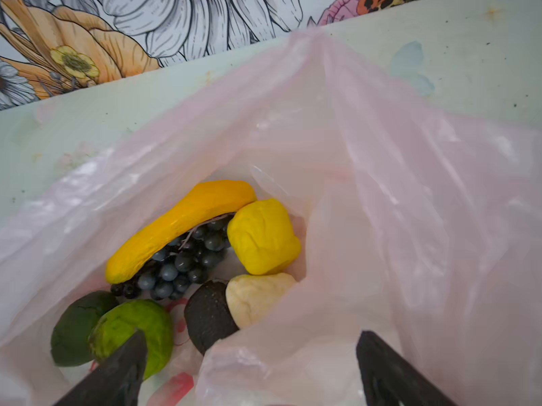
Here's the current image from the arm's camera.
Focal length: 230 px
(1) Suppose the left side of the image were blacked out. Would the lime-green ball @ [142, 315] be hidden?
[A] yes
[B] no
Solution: A
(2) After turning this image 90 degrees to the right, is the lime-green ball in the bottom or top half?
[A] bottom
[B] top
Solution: B
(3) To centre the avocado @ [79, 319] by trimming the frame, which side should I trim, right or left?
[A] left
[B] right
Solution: B
